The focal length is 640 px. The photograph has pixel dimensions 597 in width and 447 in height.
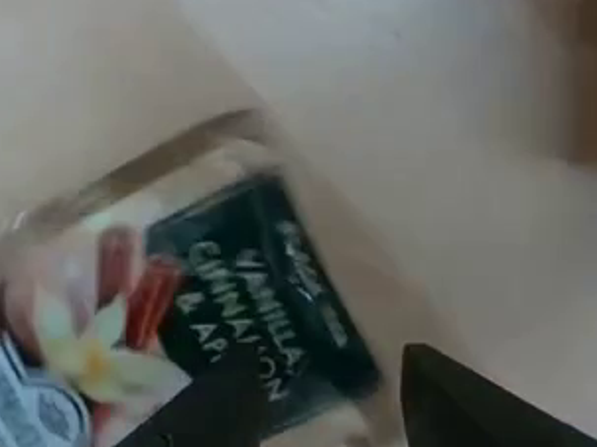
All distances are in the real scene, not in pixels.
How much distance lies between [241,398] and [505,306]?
55mm

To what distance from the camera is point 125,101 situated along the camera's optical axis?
108 mm

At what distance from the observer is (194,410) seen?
0.08 metres

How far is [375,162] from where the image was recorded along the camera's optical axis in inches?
4.34

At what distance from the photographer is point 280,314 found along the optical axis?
0.360ft

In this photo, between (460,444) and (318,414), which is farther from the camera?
(318,414)

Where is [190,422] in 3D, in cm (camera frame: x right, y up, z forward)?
(-1.3, -2.3, 7.3)

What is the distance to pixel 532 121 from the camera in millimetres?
110

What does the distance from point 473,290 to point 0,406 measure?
8.6cm

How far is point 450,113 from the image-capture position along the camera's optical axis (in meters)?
0.11

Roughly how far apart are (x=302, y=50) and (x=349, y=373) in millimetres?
56

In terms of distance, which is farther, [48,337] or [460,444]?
[48,337]

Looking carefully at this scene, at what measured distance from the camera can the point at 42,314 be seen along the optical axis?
10.9 cm

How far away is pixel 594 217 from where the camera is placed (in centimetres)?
11.3

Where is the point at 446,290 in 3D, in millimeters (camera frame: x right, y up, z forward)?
(26, -12, 113)

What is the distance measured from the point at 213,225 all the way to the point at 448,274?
0.04 metres

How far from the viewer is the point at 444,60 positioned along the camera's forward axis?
0.11m

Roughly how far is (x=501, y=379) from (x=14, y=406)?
0.09 meters

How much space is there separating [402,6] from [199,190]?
0.04m

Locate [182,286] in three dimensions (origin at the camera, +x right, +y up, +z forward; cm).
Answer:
(-2.0, -1.1, 10.8)

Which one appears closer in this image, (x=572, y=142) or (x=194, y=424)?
(x=194, y=424)
